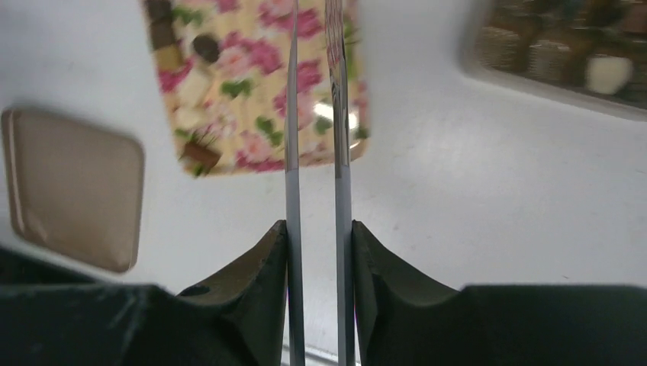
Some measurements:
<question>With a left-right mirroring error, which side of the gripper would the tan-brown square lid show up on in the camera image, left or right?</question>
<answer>right</answer>
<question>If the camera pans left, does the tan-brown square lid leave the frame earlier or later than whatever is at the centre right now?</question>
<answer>later</answer>
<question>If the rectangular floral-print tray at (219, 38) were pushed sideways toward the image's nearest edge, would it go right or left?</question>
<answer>left</answer>
